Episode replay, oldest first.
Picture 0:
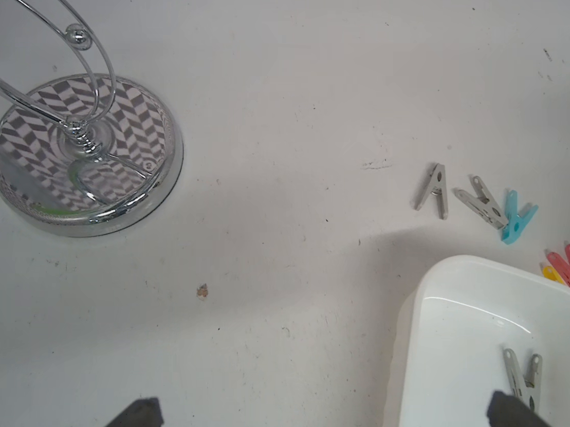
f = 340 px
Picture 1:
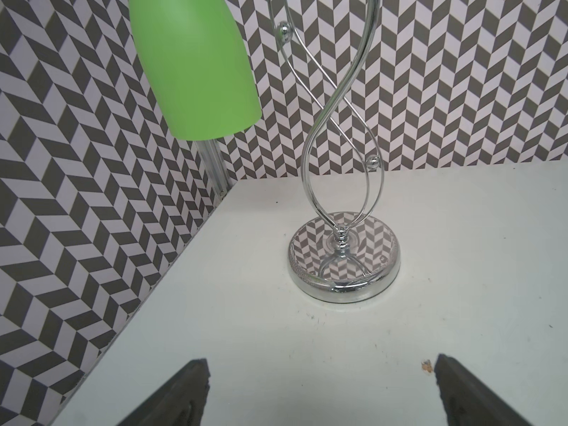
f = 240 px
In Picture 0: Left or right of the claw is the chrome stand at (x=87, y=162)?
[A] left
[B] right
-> A
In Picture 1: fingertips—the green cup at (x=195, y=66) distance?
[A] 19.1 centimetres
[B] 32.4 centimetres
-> A
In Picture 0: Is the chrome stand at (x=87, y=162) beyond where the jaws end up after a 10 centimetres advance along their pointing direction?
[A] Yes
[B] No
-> A
